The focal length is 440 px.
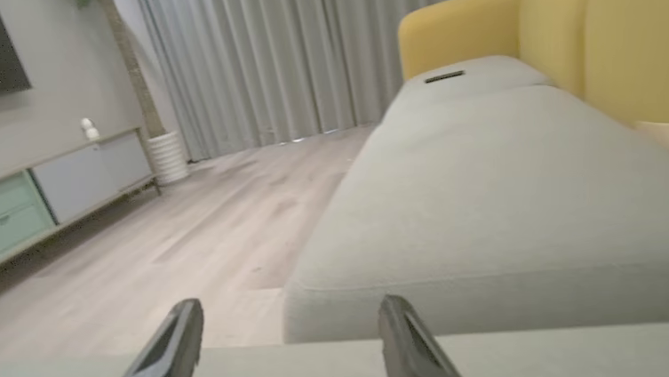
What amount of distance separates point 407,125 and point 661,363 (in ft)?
3.27

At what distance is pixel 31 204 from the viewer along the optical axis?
205.7cm

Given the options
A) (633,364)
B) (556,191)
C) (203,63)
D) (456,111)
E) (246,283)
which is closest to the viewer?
(633,364)

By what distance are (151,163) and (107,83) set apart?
75.8 cm

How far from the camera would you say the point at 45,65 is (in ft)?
9.01

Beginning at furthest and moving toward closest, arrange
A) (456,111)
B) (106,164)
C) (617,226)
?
(106,164), (456,111), (617,226)

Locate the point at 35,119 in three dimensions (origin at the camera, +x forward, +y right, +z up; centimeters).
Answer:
(258.3, -180.5, 43.0)

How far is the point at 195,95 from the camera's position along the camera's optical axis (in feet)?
12.99

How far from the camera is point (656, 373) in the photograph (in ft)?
0.87

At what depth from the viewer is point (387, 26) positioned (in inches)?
138.36

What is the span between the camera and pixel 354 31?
3.57m

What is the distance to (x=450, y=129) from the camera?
103.5 centimetres

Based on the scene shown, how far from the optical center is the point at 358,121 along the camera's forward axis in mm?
3749

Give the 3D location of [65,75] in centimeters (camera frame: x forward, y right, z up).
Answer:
(287.2, -176.5, 75.0)

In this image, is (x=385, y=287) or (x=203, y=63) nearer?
(x=385, y=287)

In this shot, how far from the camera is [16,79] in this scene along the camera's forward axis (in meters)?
2.42

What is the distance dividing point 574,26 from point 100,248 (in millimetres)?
2166

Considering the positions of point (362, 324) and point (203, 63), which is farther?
point (203, 63)

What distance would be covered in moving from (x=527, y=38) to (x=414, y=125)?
1303 mm

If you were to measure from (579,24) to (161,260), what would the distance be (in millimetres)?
1637

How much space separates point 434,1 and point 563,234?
322.1 cm

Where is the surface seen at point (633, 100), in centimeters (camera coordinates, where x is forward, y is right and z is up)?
(99.6, 60.3, 17.1)
